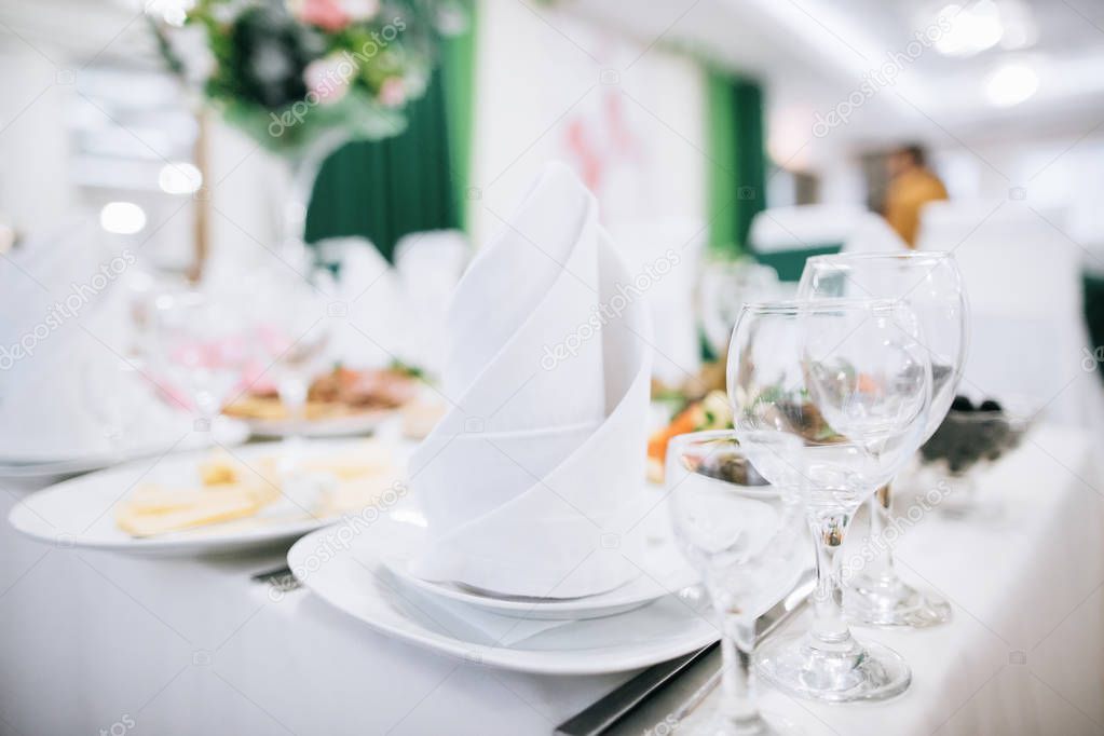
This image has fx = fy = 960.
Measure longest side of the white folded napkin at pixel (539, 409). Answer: 8.1 inches
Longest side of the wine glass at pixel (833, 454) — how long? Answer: 7.0 inches
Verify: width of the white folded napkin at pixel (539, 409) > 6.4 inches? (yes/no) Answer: no
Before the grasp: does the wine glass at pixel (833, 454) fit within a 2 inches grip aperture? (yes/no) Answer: no
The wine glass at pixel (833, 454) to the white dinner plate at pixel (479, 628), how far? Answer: 7.0 inches
